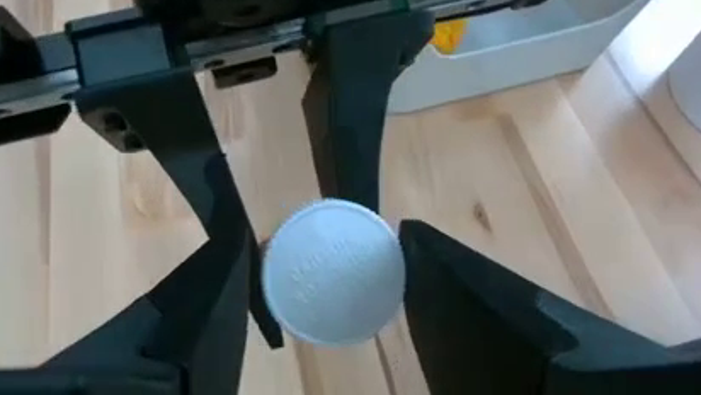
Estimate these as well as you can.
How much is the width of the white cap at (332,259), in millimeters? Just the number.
26
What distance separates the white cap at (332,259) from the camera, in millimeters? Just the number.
101
